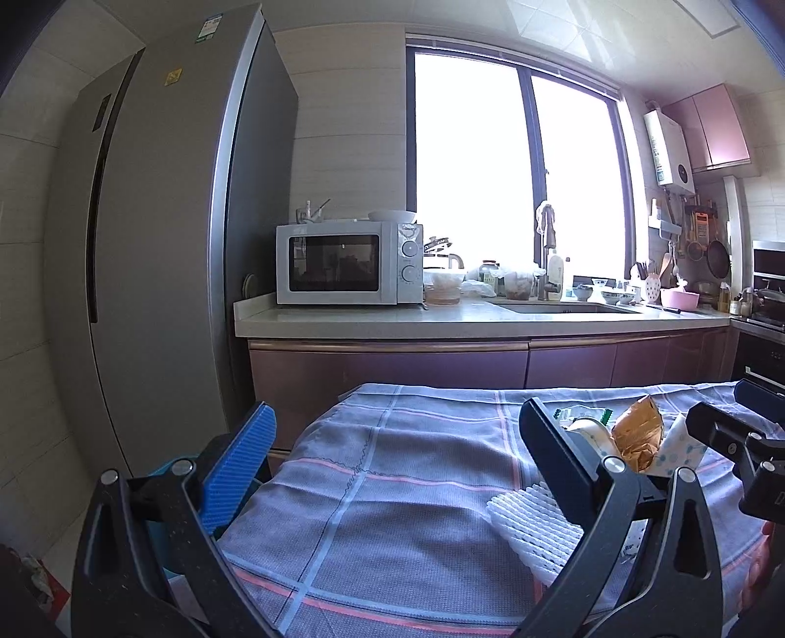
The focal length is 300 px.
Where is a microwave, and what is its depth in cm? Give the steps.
Position in the image: (336, 262)
Endpoints: (276, 262), (422, 262)
Span in pixels = 422 − 276 = 146 px
Actual span ≈ 44.6 cm
Distance from the camera = focal length × actual span ÷ span in pixels = 300 × 44.6 ÷ 146 = 91.6 cm
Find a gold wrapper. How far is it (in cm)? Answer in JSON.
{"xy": [639, 430], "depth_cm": 22.2}
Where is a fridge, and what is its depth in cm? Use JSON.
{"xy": [172, 171], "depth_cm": 51.8}
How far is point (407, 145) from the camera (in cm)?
119.3
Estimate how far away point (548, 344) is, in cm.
73.8
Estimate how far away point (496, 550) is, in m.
0.172
